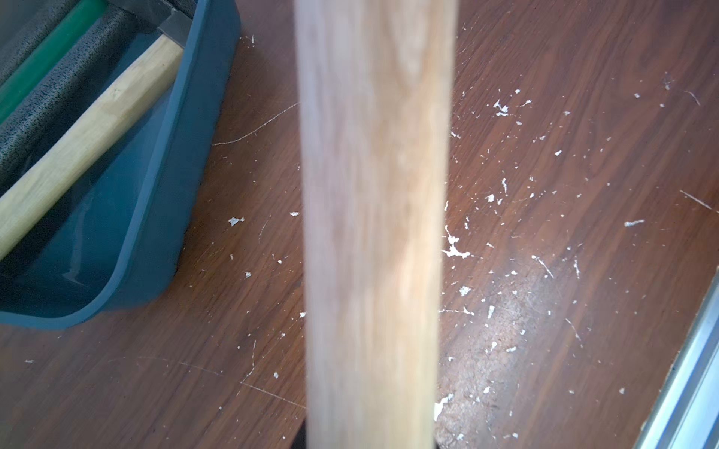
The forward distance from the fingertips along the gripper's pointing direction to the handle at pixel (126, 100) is 7.7 inches.
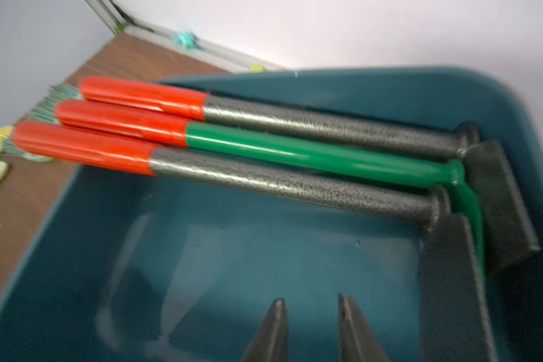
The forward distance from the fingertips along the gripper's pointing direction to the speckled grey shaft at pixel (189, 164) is 3.9 inches.
